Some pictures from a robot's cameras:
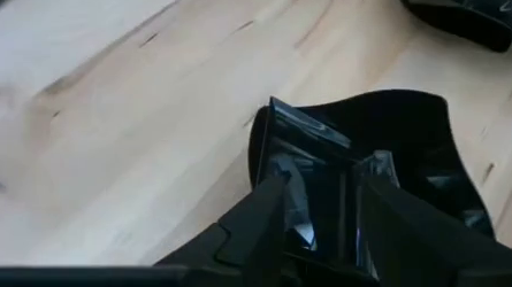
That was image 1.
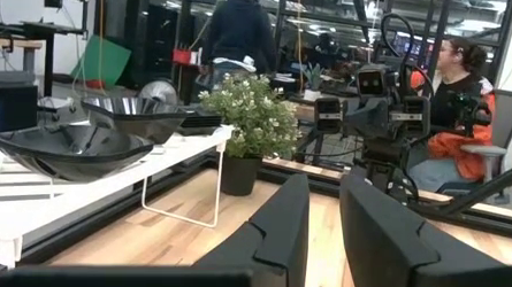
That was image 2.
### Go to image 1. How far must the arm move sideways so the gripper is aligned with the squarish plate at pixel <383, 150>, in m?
0.030 m right

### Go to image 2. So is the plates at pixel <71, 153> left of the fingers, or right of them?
left

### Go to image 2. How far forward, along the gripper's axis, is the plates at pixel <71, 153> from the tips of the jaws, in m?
about 0.165 m

